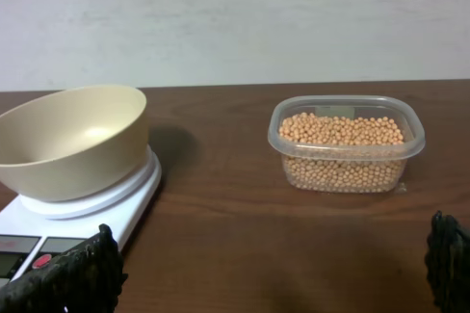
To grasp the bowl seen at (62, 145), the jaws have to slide left.
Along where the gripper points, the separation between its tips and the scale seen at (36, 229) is seven inches.
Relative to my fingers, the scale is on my left.
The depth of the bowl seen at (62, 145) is fifteen inches.
